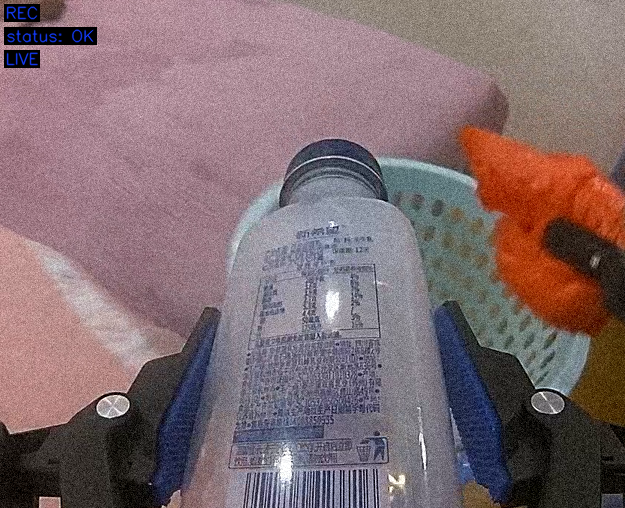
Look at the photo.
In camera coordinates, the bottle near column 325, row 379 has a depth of 86 mm.
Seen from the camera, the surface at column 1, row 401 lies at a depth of 184 mm.
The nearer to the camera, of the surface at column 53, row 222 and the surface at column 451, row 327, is the surface at column 451, row 327.
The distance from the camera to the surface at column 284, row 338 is 95 mm.
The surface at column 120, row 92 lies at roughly 782 mm from the camera.
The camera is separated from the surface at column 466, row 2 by 1552 mm.
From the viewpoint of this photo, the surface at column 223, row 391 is 91 mm away.
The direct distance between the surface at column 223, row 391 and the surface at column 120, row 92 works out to 839 mm.
